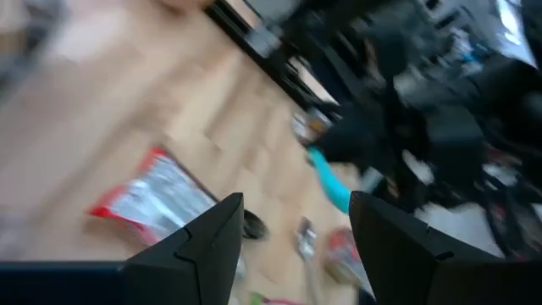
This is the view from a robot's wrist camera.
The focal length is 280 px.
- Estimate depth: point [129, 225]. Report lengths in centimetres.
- 27.7 cm.
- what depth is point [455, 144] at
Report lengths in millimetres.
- 195 mm.
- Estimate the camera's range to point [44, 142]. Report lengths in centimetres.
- 28.3 cm.
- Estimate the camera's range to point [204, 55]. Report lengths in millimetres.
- 521 mm.
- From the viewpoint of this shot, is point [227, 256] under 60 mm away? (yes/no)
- No.
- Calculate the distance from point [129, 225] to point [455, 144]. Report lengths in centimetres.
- 29.8 cm.
